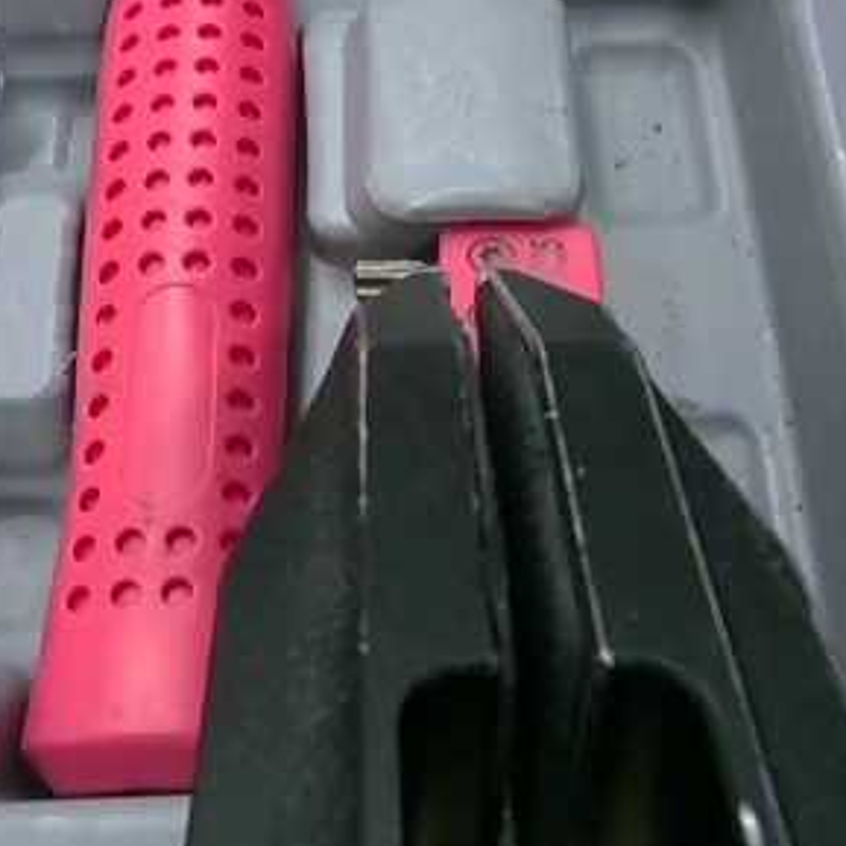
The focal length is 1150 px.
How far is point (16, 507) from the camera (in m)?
0.113
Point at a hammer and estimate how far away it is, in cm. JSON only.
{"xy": [156, 384], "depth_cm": 10.5}
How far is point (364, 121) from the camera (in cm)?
12.0
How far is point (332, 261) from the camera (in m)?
0.122
